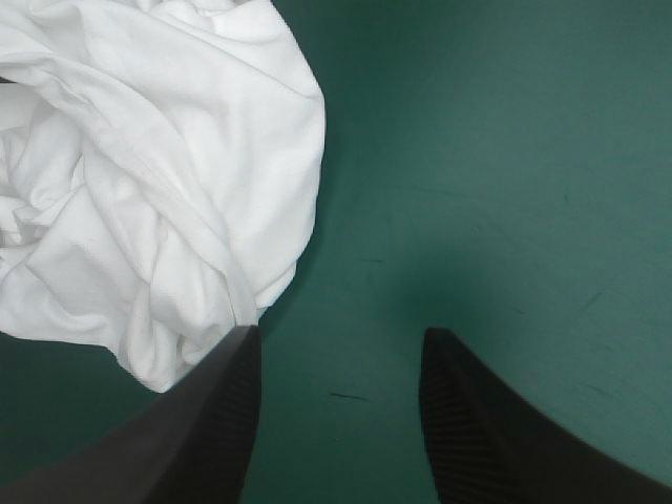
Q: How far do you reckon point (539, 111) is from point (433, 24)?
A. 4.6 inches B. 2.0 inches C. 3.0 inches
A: C.
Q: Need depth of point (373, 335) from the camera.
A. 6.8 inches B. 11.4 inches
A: B.
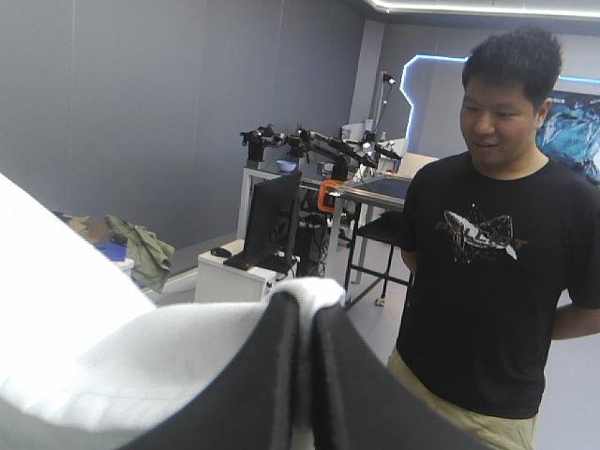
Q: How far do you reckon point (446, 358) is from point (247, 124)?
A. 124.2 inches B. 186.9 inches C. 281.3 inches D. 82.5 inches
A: A.
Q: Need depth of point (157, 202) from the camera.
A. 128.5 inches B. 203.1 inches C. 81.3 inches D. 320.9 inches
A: A.
